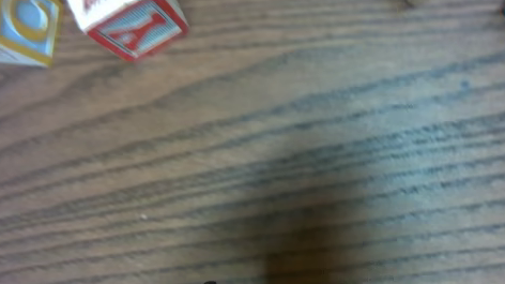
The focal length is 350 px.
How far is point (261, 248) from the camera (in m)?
0.14
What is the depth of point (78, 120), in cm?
14.9
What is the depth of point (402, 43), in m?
0.13
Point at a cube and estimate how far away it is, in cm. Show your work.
Pixel: (128, 14)
Edges: (77, 22), (186, 22)
Size in the image = 186 − 77 = 109 px
Physical size ≈ 3.8 cm
Distance from the camera = focal length × physical size ÷ size in the image = 350 × 3.8 ÷ 109 = 12.2 cm
